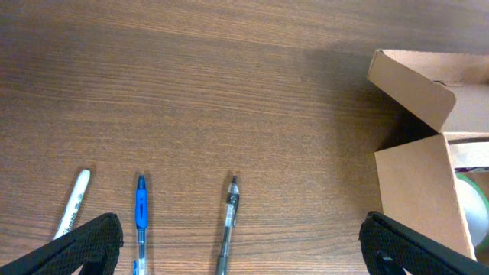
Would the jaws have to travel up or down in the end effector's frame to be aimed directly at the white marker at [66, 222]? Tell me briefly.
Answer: You'd move down.
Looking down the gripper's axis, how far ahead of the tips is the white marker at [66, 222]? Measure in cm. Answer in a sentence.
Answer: Along the tool axis, the white marker at [66, 222] sits beyond the tool tip by 11.6 cm.
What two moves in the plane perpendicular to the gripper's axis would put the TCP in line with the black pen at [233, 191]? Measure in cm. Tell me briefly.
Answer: Move the gripper 1.3 cm left and 10.9 cm down.
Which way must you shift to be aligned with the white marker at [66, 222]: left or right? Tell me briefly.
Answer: The white marker at [66, 222] lies to the gripper's left.
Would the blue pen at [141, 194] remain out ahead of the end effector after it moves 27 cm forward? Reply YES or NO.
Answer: NO
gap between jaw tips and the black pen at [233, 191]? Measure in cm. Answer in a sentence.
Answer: The distance separating the black pen at [233, 191] from the fingertips is 19.4 cm.
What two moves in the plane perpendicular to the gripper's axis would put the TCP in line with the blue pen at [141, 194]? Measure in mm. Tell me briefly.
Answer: You'd move 111 mm left and 100 mm down.
